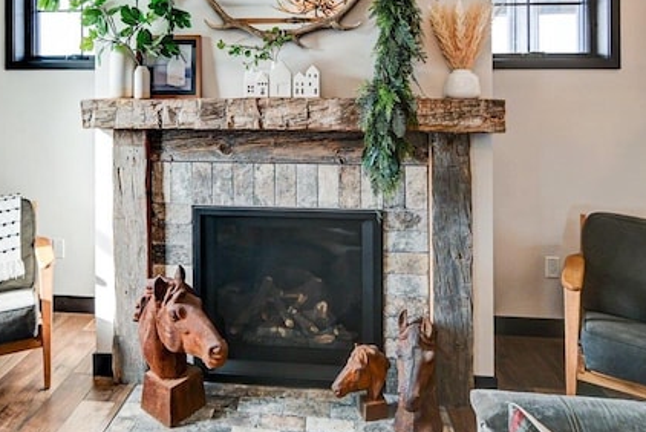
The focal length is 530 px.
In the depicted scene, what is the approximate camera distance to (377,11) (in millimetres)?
2284

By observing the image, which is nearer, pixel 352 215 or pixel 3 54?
pixel 352 215

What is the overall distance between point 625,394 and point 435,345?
951mm

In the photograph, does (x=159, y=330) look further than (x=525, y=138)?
No

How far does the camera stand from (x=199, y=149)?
8.15ft

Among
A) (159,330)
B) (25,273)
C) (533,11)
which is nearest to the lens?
(159,330)

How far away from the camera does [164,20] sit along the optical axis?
2.42 m

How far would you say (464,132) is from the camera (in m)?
2.33

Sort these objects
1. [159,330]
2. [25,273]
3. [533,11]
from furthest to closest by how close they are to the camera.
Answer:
[533,11], [25,273], [159,330]

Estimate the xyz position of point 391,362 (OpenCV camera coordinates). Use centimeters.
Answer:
(31, 68, 257)

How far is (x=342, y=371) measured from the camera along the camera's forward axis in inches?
96.4

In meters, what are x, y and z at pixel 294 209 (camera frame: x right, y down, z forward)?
(-0.14, -0.04, 2.51)

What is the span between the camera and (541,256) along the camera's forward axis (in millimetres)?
3298

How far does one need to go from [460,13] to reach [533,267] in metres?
1.67

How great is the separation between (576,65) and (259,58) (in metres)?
1.89

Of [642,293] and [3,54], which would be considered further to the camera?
[3,54]

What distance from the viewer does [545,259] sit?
3.29 metres

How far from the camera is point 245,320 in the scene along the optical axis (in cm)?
267

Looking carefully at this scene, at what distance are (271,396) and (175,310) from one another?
2.25 ft

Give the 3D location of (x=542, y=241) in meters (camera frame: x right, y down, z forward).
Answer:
(1.28, 0.14, 3.28)

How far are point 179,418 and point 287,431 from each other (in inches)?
18.1

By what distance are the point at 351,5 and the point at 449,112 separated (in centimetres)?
67

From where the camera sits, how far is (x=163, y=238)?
2552 mm
